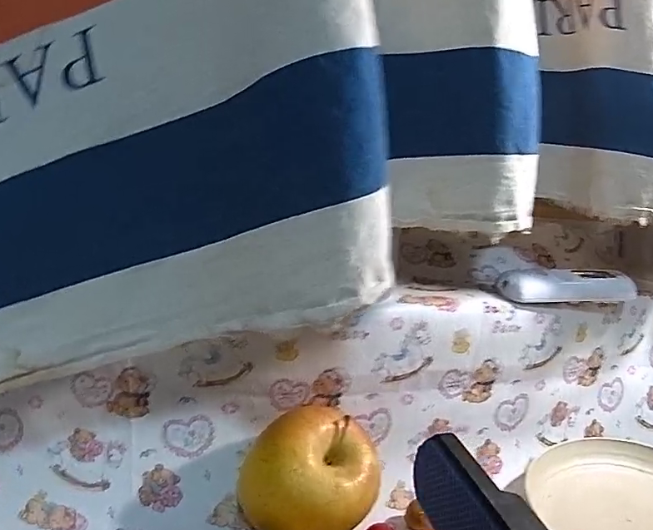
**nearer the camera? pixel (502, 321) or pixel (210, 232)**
pixel (210, 232)

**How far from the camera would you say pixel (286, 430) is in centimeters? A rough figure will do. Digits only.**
30

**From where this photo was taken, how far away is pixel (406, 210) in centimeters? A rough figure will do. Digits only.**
31

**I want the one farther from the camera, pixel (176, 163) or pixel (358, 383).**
pixel (358, 383)

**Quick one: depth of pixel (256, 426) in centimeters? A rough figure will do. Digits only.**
34

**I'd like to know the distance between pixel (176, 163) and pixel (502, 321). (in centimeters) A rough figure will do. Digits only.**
27

